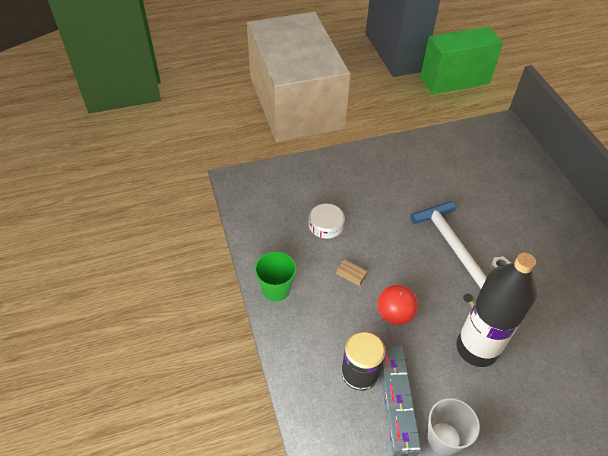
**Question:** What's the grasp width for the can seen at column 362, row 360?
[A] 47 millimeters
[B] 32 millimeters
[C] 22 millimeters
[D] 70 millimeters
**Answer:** D

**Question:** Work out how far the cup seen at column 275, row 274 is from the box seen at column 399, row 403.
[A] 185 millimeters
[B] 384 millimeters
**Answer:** B

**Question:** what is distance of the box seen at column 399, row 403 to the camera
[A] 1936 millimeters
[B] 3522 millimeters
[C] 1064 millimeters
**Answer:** C

